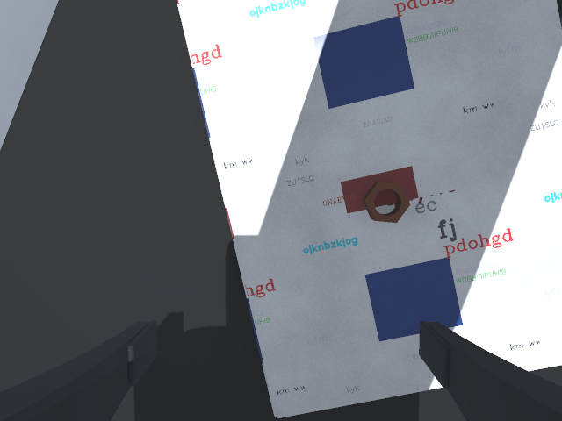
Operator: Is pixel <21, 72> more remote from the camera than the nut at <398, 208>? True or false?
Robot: True
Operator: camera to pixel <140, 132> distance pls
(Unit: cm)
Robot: About 19.1 cm.
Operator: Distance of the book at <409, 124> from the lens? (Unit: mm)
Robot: Depth: 175 mm.
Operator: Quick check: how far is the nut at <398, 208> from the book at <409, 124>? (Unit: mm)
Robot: Around 36 mm.
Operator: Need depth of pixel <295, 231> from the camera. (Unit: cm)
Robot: Looks like 18.1 cm.
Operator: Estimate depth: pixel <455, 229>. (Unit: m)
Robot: Looks like 0.177 m.
